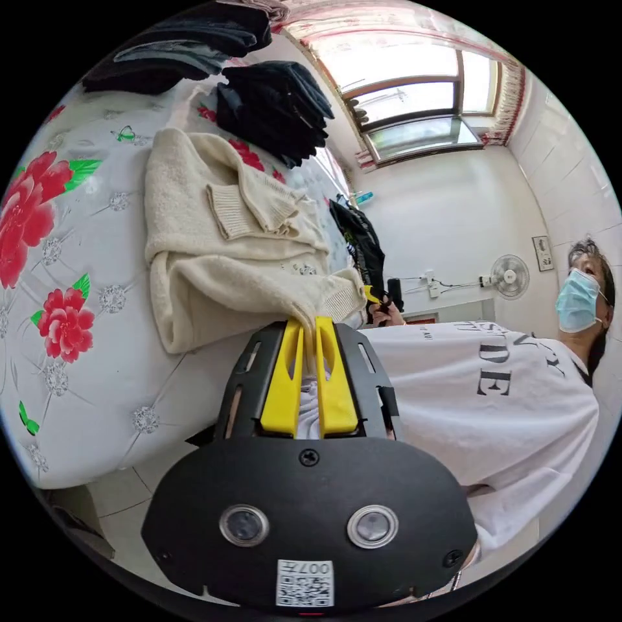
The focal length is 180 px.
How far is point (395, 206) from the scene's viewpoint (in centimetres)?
212.1

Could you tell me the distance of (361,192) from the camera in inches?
88.23

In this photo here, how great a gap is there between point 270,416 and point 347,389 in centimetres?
3.5

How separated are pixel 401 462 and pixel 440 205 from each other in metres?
2.921

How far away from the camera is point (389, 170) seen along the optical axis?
1977 mm

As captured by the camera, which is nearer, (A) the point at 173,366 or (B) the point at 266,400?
(B) the point at 266,400

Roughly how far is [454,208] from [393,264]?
123.0cm

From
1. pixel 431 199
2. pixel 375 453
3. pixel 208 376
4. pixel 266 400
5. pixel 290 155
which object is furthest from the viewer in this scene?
pixel 431 199

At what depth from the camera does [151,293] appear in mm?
188

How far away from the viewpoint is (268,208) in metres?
0.373

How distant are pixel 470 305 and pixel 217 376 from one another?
282.0 centimetres

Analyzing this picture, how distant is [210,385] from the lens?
0.793 feet

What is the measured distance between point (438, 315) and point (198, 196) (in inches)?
107.18

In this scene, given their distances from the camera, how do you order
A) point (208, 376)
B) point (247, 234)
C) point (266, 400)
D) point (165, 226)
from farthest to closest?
point (247, 234) → point (208, 376) → point (165, 226) → point (266, 400)

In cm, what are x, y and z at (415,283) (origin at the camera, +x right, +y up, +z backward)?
(138.9, 44.7, -221.5)

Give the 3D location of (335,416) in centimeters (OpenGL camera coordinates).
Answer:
(0.9, -3.9, -6.4)

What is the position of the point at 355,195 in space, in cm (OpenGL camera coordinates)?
(56.4, 161.7, -208.2)

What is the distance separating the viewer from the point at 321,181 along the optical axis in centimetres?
100.7

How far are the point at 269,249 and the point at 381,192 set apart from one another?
260.5cm

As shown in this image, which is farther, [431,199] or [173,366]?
[431,199]

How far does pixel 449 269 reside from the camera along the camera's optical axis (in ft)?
6.479

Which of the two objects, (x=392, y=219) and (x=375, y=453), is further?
(x=392, y=219)

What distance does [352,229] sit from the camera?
46.05 inches
